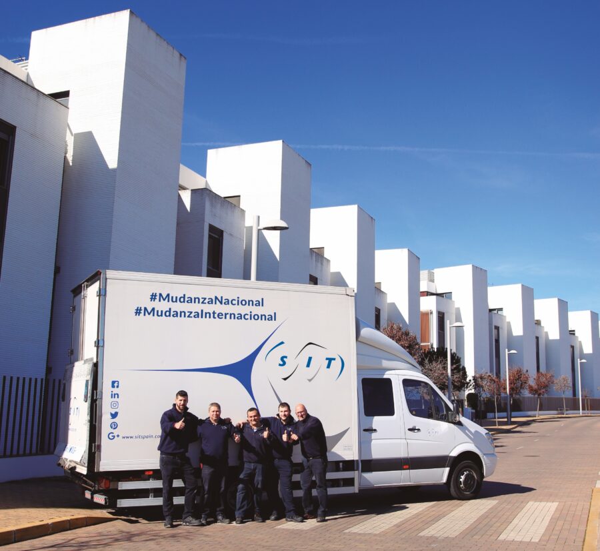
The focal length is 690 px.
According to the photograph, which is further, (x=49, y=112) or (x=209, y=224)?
(x=209, y=224)

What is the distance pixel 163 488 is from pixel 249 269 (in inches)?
658

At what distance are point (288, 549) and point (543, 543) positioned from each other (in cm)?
315

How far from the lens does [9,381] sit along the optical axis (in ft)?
50.2

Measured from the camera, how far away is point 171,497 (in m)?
9.62

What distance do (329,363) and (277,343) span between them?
922 millimetres

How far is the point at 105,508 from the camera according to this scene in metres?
11.0

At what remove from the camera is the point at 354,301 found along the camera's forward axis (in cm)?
1103

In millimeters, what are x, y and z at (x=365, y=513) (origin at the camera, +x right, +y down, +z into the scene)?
(1020, 3742, 10859)

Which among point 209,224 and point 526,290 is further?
point 526,290

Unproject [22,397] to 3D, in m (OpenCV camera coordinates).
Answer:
(-5.83, 2.56, 14.53)

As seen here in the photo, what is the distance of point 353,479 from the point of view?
10.7 meters

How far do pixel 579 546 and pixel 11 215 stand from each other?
14.1m

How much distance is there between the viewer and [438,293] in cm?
6625

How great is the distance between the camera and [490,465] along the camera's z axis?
12.3 metres

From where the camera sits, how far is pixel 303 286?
1076 cm

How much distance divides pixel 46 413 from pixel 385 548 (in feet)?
31.1

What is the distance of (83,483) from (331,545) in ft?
12.6

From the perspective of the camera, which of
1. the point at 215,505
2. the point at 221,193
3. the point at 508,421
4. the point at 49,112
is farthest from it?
the point at 508,421

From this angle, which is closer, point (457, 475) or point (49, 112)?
point (457, 475)

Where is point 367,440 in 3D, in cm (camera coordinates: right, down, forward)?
(109, 265, 1110)

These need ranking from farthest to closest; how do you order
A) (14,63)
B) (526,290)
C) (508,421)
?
(526,290) → (508,421) → (14,63)

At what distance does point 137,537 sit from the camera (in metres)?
8.96
